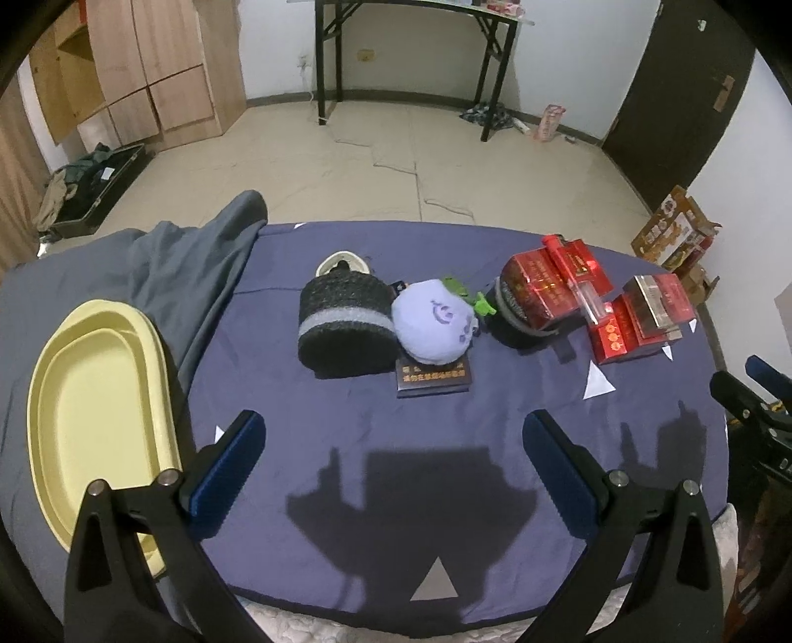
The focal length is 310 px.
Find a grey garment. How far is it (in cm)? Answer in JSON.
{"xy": [198, 257], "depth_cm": 25.6}
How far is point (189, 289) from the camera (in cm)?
24.4
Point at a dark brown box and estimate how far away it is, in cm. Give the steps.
Location: (433, 379)
Edges: (396, 376), (471, 373)
Size in the image = sqrt((471 - 396)^2 + (376 - 373)^2) = 75 px
Physical size: about 5.5 cm
Depth = focal length * physical size / size in the image = 310 * 5.5 / 75 = 22.7 cm
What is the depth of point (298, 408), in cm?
22.7
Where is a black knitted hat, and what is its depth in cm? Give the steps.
Location: (347, 327)
Edges: (299, 323), (391, 320)
Size in the image = sqrt((391 - 299)^2 + (323 - 320)^2) = 92 px
Physical size: about 6.0 cm
Depth = focal length * physical size / size in the image = 310 * 6.0 / 92 = 20.2 cm
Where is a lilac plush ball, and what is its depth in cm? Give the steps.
Location: (436, 322)
Edges: (397, 295), (465, 352)
Size in the image = sqrt((465 - 397)^2 + (352 - 295)^2) = 89 px
Physical size: about 6.2 cm
Depth = focal length * physical size / size in the image = 310 * 6.2 / 89 = 21.6 cm
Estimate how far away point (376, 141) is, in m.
1.233
